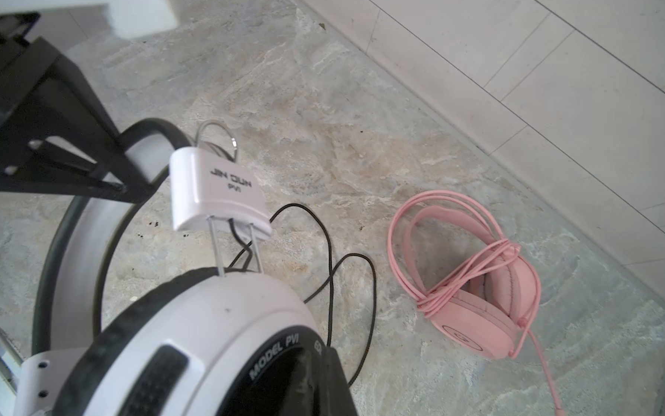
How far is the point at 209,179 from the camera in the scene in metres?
0.099

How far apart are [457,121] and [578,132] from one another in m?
0.181

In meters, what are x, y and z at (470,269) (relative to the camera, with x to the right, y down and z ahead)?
(0.188, 0.081, 0.353)

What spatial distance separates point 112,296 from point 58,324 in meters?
0.225

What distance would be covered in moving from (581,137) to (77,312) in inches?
25.65

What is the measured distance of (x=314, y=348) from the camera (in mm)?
88

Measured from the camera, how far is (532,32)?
0.391m

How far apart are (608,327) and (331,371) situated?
0.612 meters

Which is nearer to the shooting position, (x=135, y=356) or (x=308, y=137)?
(x=135, y=356)

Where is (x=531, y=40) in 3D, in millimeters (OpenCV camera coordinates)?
(287, -226, 396)

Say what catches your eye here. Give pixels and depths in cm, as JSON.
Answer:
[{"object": "pink headphones", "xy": [487, 309], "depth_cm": 31.5}, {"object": "headband", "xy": [77, 232], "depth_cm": 15.8}, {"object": "back wall", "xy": [514, 77], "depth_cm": 43.7}]

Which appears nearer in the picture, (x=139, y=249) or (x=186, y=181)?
(x=186, y=181)

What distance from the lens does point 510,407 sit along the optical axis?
374 mm

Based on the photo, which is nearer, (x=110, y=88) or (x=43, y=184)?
(x=43, y=184)

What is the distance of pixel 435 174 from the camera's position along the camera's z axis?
48.7cm

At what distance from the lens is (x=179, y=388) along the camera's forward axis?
5.7cm

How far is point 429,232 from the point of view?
0.444 meters

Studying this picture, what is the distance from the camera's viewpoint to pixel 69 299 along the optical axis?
0.504ft
